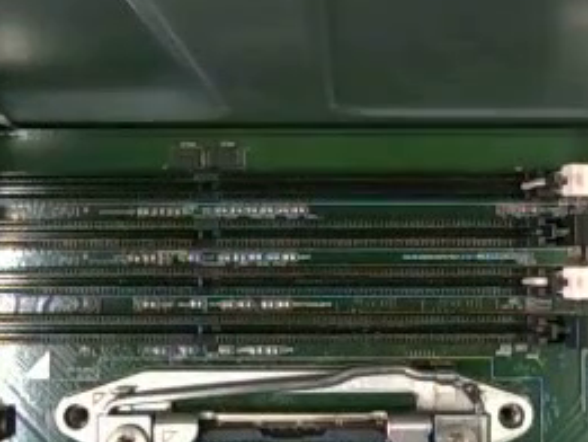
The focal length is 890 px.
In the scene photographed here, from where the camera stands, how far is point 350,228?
19.3 centimetres

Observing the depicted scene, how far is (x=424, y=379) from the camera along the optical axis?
0.189 meters

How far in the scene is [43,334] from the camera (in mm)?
197

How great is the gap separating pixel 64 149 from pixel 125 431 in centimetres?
6.3

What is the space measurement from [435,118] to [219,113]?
45mm

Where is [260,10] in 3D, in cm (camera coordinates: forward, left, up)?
(11.7, 0.4, 2.7)

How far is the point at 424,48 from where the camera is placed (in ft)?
0.444

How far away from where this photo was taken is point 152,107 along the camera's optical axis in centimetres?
18.3

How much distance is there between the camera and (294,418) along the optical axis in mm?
187

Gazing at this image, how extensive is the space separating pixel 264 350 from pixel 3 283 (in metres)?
0.059

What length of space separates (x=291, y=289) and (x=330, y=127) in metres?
0.037

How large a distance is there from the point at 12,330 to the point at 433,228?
94mm

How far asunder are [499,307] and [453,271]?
12 mm

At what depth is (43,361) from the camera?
0.198 metres

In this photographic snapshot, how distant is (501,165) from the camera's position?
0.632 ft

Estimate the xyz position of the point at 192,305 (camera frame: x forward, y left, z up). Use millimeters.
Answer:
(195, 22, -18)

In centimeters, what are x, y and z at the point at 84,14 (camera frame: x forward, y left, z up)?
(12.1, 2.8, 2.7)

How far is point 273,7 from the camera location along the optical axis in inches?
4.55
